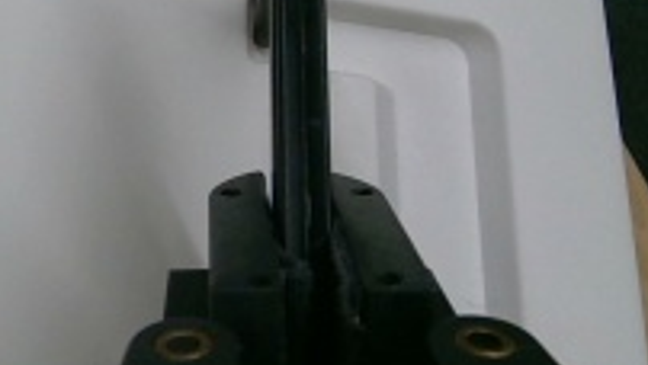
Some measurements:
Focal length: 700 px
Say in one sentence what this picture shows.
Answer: A black gripper with two brass-coloured rings near its base is seen close up against a smooth white surface with recessed shapes.
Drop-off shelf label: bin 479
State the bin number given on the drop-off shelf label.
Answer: The drop-off shelf label gives bin 479.
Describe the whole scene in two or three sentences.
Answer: A black mechanical gripper rises from the bottom of the view, with long dark fingers held close together and extending to the top edge. Behind it is a smooth white surface with rounded, recessed outlines. A dark area and a bit of tan show along the right edge.
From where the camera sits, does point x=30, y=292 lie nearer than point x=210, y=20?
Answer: Yes
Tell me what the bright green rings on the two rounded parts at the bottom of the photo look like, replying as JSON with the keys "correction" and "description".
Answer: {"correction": "The rings are not bright green; they are brass-coloured.", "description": "Each is a round metallic ring set into a rounded black part."}
